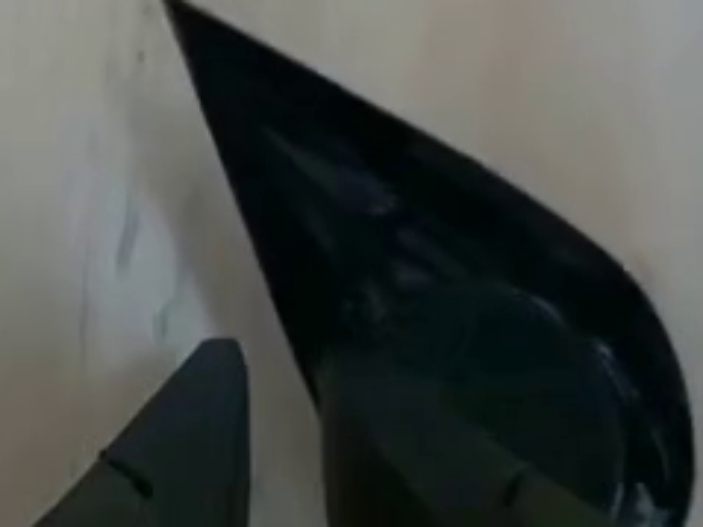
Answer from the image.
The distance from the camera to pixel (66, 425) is 118mm.
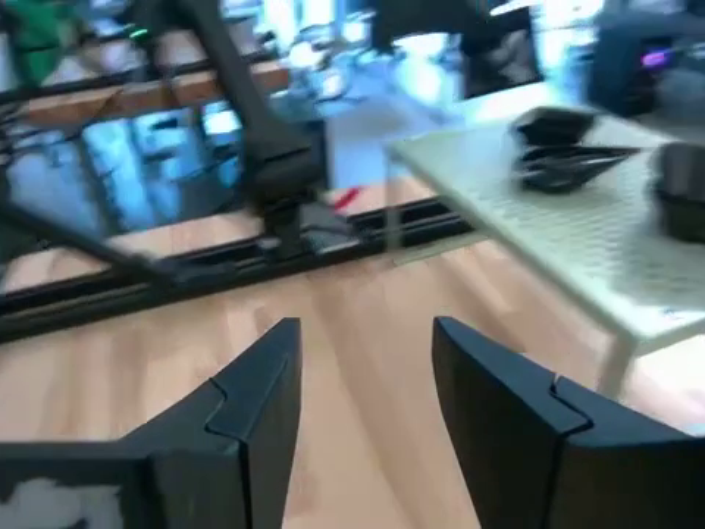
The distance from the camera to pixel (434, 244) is 601mm.
